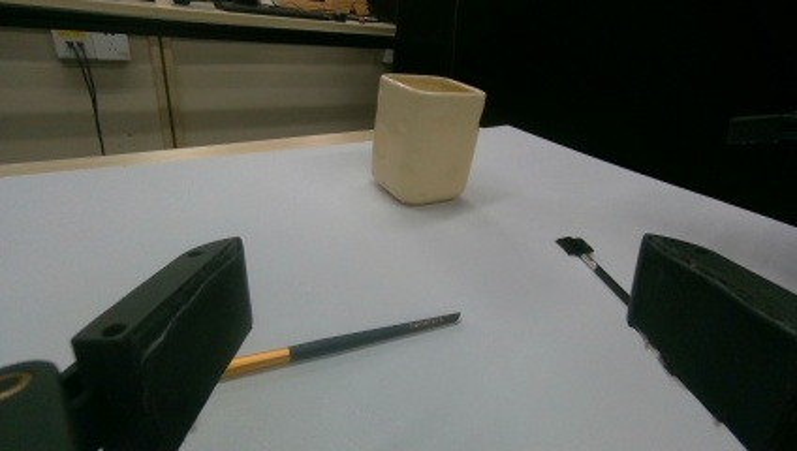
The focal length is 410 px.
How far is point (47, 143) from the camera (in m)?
1.152
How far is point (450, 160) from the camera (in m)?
0.388
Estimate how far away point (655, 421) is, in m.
0.212
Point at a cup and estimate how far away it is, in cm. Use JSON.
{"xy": [429, 108], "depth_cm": 35.0}
